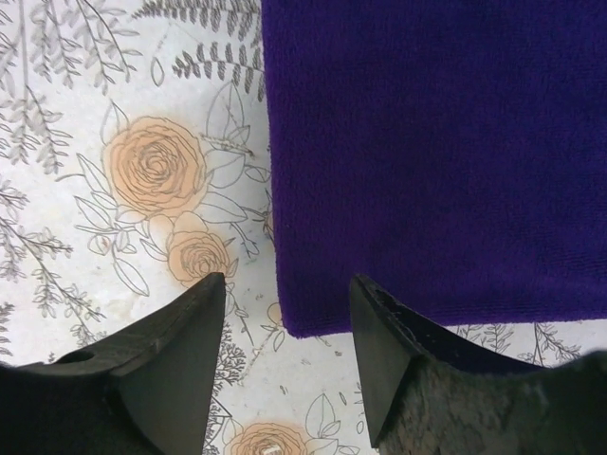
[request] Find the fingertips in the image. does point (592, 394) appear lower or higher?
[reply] Lower
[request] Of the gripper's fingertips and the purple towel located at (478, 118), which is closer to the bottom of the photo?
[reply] The gripper's fingertips
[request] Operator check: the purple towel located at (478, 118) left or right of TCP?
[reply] Right
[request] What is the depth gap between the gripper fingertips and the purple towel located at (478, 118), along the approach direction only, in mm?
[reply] About 46 mm
